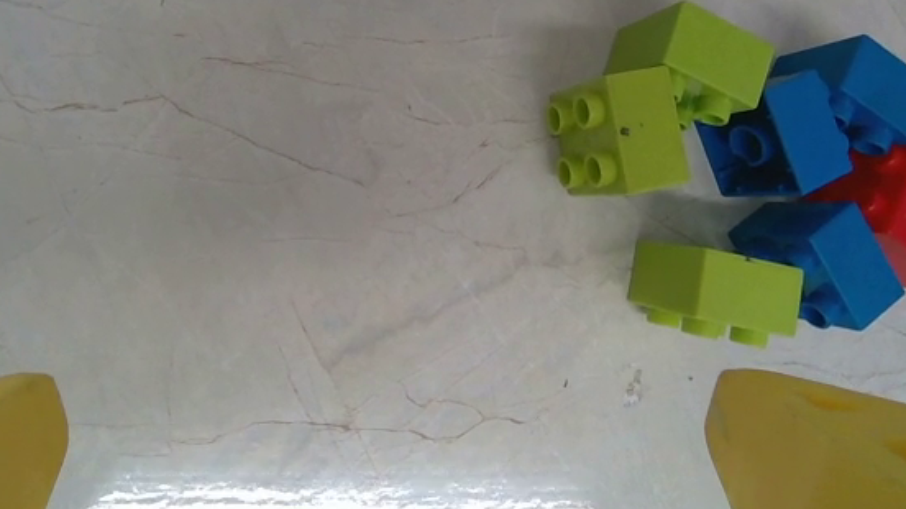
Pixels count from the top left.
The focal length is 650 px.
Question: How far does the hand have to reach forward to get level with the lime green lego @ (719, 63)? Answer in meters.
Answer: 0.099 m.

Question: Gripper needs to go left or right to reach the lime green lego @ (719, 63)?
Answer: Right.

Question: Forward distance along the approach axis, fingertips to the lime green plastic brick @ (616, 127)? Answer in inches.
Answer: 3.3 in.

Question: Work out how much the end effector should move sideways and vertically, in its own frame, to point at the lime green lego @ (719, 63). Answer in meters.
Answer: Right by 0.092 m, up by 0.021 m.

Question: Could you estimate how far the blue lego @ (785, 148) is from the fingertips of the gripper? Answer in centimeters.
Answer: 14.5 cm.

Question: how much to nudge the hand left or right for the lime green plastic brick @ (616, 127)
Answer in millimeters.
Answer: Right by 60 mm.

